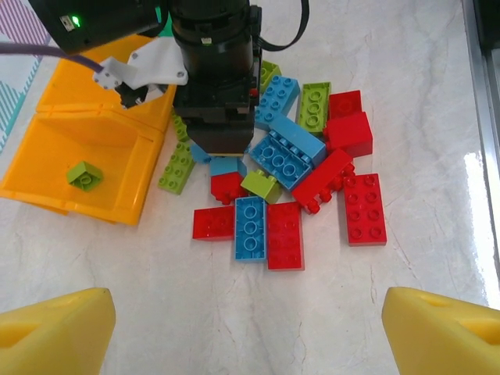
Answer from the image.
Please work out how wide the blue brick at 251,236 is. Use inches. Around 1.2 inches across.
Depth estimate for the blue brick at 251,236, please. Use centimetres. The camera is 30.3 centimetres from the blue brick at 251,236.
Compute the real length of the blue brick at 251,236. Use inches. Estimated 2.5 inches.
